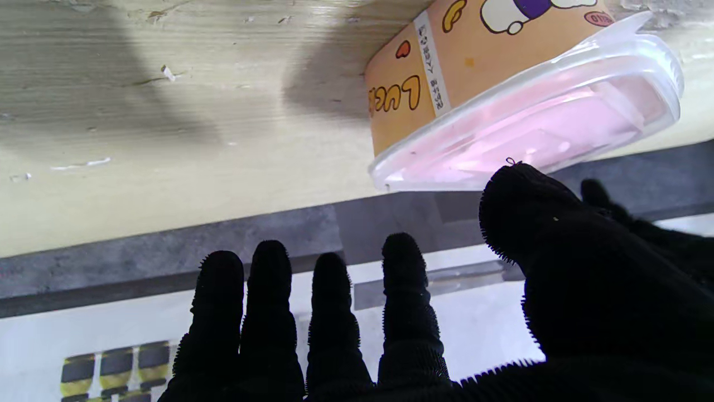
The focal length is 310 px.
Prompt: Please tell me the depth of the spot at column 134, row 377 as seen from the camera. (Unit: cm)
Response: 35.1

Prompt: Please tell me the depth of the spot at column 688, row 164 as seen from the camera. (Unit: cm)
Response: 66.0

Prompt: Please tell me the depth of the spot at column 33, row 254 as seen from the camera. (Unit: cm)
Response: 37.3

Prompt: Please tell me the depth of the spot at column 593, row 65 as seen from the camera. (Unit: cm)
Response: 9.5

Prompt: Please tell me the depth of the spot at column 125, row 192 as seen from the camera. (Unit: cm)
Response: 25.7

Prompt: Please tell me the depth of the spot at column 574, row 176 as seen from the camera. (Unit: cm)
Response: 58.5

